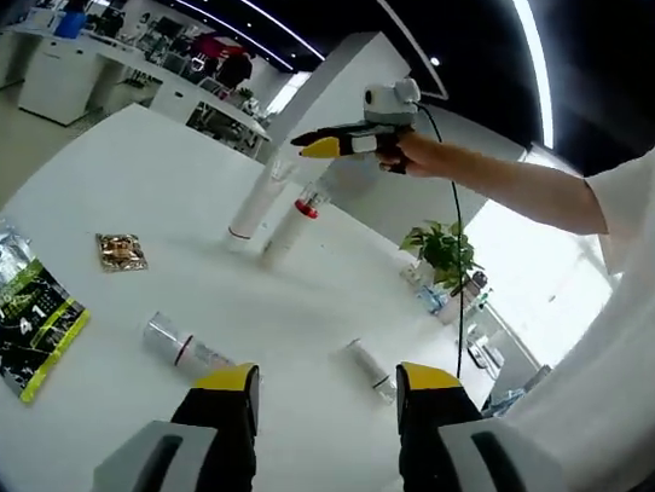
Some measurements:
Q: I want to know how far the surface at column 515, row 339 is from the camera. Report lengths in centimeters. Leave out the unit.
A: 172.1
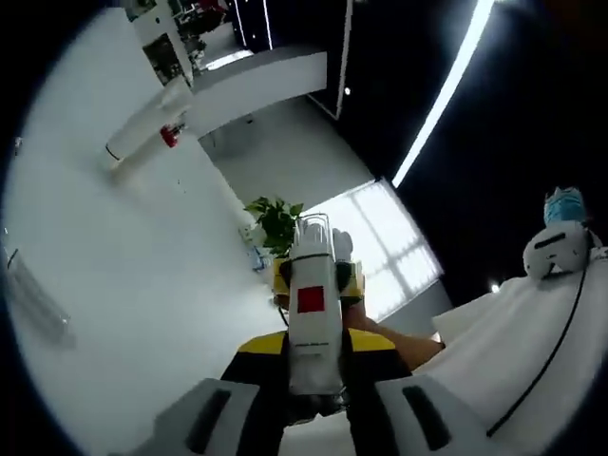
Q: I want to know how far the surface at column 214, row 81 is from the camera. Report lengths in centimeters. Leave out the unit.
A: 167.8
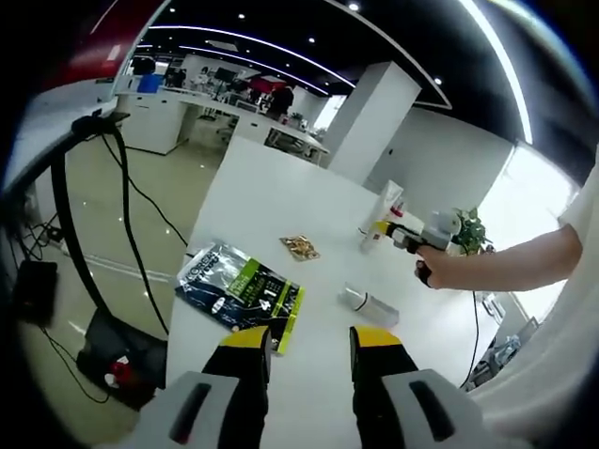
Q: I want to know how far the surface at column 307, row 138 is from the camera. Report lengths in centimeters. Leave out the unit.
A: 264.8
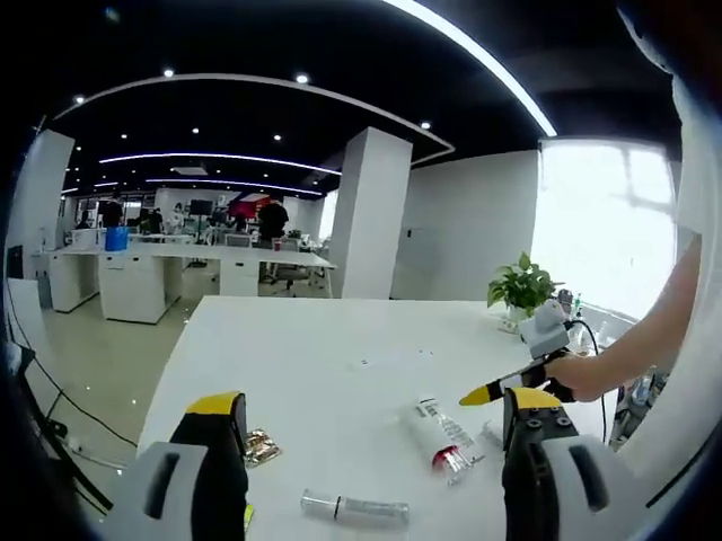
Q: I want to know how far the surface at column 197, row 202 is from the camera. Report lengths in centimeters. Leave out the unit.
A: 407.1
